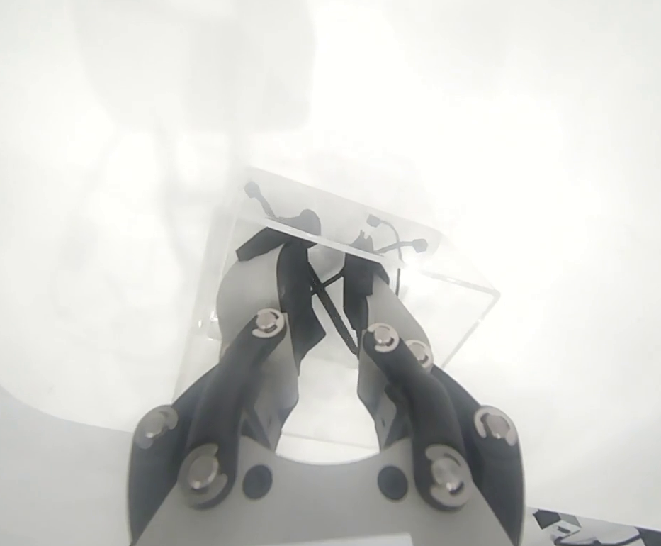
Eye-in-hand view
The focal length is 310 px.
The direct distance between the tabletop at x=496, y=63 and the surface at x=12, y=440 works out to 183.5 centimeters.
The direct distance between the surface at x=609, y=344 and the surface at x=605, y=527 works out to 302.2 centimeters.
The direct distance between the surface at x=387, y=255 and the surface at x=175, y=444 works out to 8.7 centimeters.
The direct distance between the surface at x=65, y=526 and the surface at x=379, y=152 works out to 235.2 centimeters.
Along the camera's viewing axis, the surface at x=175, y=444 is 7.2 centimeters out.
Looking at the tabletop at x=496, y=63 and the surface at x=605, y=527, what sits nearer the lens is the tabletop at x=496, y=63.
